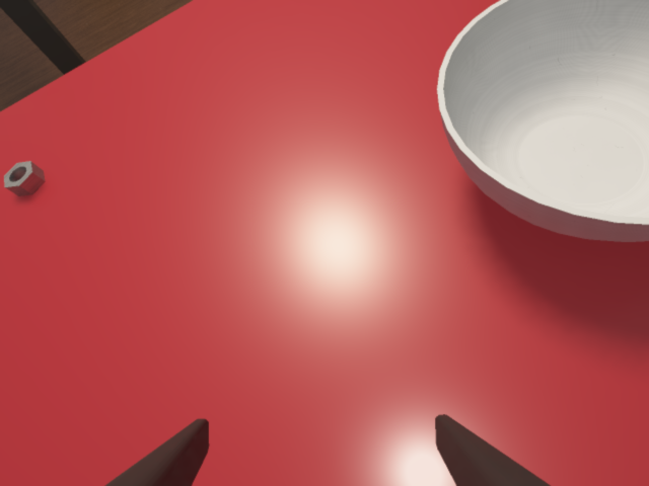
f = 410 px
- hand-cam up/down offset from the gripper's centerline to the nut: up by 11.7 cm
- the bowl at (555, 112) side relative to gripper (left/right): right
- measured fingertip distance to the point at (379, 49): 30.0 cm
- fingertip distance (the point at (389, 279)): 11.5 cm
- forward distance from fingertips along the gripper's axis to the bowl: 11.8 cm
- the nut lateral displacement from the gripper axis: left by 24.5 cm
